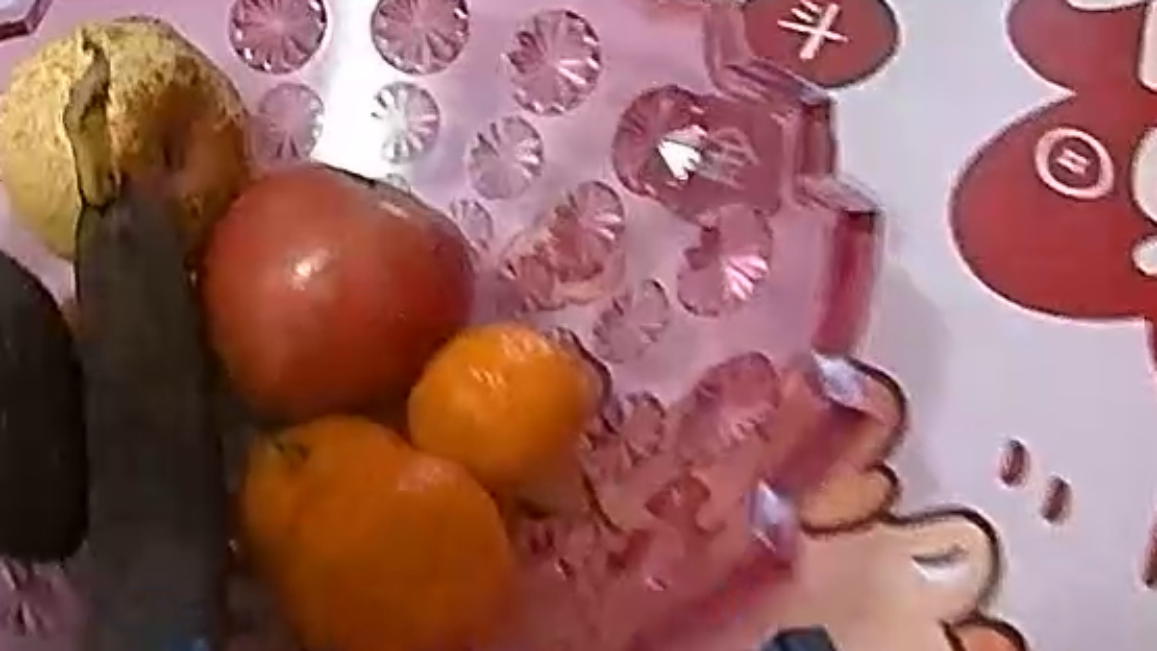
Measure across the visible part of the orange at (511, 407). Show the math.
True span ≈ 3.7 cm
Edges: (431, 360), (577, 446)
Apparent span = √((577 - 431)² + (446 - 360)²) = 169 px
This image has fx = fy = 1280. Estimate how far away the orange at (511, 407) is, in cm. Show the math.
Distance from the camera = focal length × true span / apparent span = 1280 × 3.7 / 169 = 28.0 cm
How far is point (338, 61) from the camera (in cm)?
37.1
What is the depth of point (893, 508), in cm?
30.4
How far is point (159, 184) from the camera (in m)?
0.298
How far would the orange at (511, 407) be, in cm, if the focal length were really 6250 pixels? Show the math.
Distance from the camera = focal length × true span / apparent span = 6250 × 3.7 / 169 = 136.8 cm
